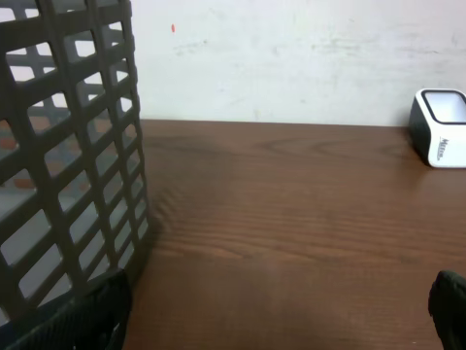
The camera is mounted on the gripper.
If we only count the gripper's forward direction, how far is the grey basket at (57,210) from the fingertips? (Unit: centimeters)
6.7 cm.
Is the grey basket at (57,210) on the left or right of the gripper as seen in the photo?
Left.
